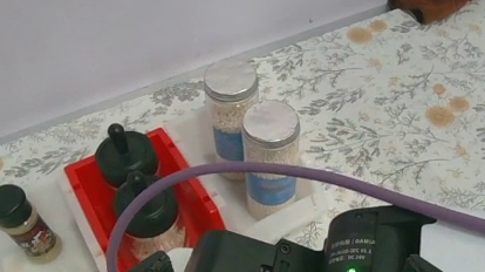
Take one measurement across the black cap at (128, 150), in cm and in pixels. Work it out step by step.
True size ≈ 5.9 cm
Edge pixels: (96, 161), (151, 143)
Size in the image = √((151 − 96)² + (161 − 143)²) = 58 px
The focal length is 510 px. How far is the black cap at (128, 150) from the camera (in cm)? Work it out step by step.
Depth = focal length × true size ÷ size in the image = 510 × 5.9 ÷ 58 = 51.9 cm
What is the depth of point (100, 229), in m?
0.515
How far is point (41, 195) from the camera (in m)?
0.633
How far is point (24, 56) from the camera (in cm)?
62.9
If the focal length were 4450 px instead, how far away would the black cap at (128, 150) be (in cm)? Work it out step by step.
Depth = focal length × true size ÷ size in the image = 4450 × 5.9 ÷ 58 = 452.7 cm
